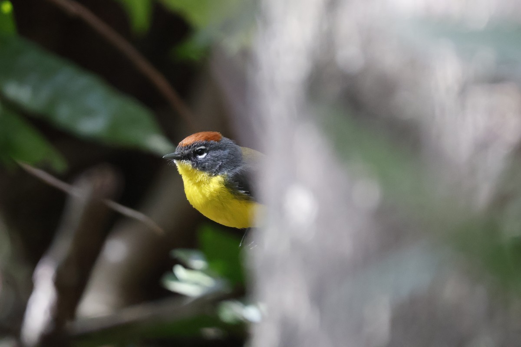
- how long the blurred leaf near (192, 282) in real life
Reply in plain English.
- 0.045 m end to end.
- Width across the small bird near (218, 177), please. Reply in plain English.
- It's about 0.053 m across.
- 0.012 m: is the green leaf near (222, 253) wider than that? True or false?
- true
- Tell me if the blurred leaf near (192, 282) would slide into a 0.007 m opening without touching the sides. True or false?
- false
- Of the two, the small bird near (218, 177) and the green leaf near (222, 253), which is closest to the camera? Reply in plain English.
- The small bird, by the look of it.
